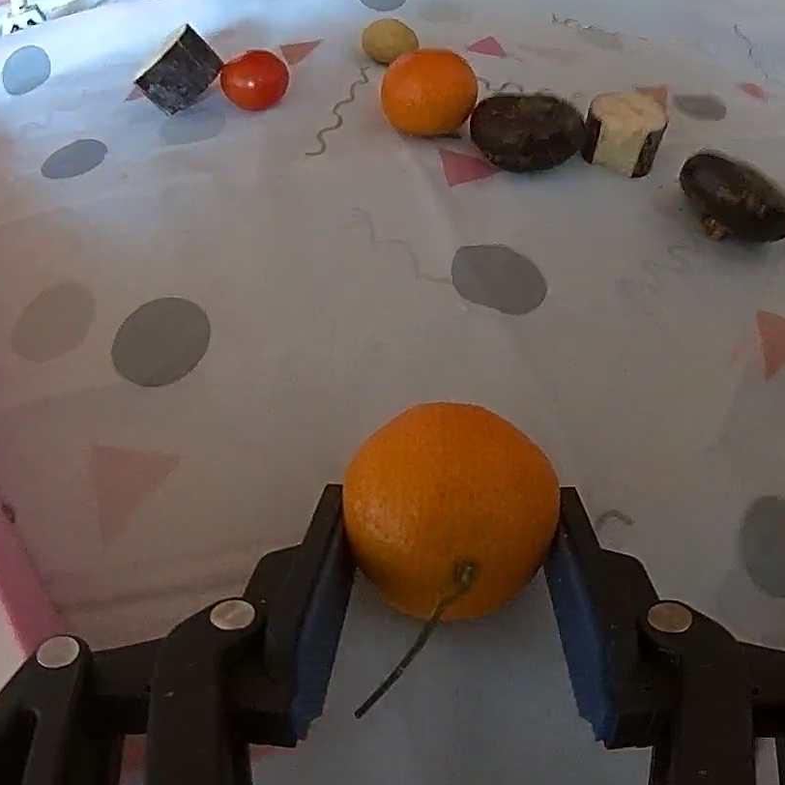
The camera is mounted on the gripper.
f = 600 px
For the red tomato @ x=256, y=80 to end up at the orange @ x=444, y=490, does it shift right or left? Right
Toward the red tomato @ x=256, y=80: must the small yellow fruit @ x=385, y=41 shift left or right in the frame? Left
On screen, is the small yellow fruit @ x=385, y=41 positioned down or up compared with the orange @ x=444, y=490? Up
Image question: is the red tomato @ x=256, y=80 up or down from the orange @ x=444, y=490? Up
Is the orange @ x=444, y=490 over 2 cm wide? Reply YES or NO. YES
